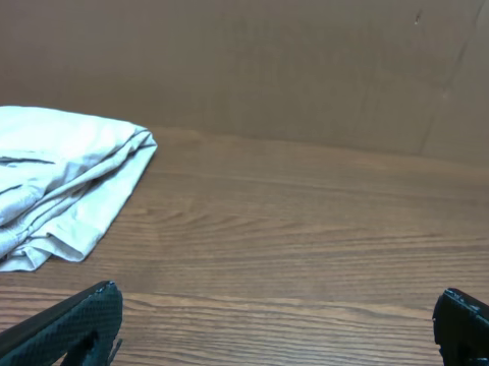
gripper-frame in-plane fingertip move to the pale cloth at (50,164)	Left 24.7 centimetres and down 6.3 centimetres
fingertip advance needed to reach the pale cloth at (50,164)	25.2 centimetres
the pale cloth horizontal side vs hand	Left
